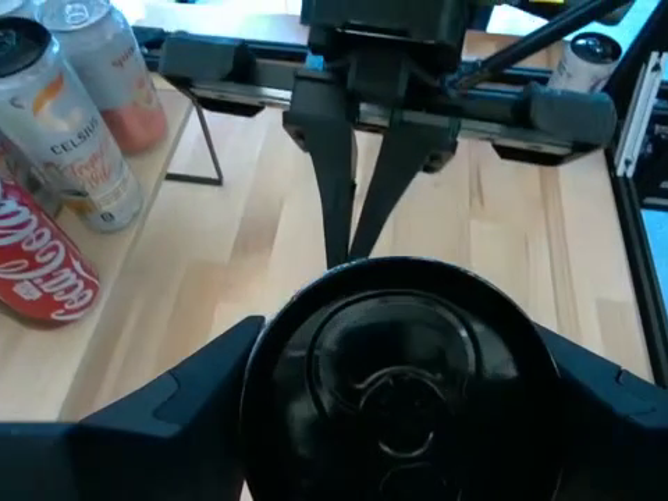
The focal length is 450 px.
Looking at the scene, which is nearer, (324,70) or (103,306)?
(324,70)

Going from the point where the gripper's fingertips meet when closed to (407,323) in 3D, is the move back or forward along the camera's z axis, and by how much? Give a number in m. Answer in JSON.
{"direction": "back", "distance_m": 0.032}

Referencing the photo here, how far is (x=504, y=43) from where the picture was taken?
744 mm

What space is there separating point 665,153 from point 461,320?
79.4 cm

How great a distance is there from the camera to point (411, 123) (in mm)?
185

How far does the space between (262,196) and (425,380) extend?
52.4 centimetres

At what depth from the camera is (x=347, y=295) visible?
8.0cm

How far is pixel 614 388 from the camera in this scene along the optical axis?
6.8 cm

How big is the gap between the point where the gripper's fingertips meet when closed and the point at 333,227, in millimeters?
93

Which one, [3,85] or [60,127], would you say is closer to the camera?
[3,85]

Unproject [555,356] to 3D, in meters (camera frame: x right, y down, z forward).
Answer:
(0.039, 0.019, 0.079)

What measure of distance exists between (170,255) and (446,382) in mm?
504

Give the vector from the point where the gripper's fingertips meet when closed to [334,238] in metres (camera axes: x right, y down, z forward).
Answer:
(-0.008, -0.025, 0.088)

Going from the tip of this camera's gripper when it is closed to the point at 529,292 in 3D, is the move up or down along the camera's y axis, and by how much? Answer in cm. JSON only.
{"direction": "down", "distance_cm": 2.8}

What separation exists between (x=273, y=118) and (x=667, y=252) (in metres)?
1.498

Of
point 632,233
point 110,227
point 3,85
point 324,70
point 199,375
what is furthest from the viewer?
point 632,233

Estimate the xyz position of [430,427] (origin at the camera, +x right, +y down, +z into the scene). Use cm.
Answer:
(1.6, 2.9, 7.3)

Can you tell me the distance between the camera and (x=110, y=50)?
1.105 feet

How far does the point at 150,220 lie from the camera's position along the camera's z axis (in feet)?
1.828

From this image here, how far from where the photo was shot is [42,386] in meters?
0.309

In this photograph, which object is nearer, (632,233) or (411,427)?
(411,427)

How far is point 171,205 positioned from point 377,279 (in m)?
0.538

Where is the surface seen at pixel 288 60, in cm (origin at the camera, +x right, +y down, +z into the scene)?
(-7.2, -29.9, 70.9)

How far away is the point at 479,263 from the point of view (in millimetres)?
533

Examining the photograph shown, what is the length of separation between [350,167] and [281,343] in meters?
0.126

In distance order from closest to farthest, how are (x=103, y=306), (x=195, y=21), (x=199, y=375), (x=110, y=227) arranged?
(x=199, y=375) → (x=103, y=306) → (x=110, y=227) → (x=195, y=21)

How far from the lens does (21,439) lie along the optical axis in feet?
0.113
